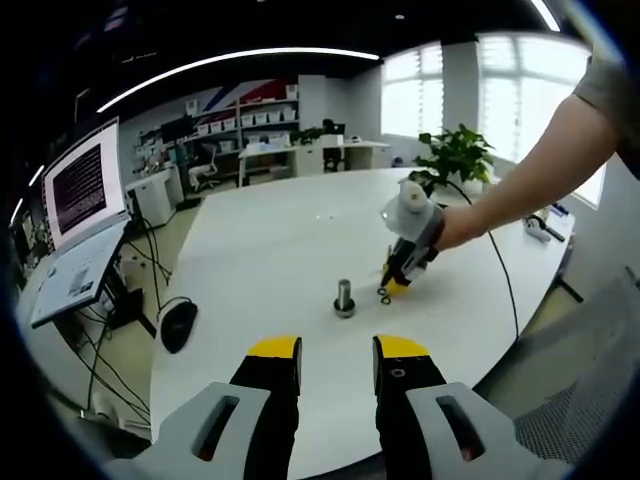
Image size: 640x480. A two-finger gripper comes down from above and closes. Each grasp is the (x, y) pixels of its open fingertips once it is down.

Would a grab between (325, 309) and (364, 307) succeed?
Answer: No

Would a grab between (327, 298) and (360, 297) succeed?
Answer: Yes

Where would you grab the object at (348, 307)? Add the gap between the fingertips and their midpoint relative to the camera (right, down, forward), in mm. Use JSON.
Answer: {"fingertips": [[325, 297], [363, 296]], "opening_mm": 60, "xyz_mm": [16, 86, 332]}

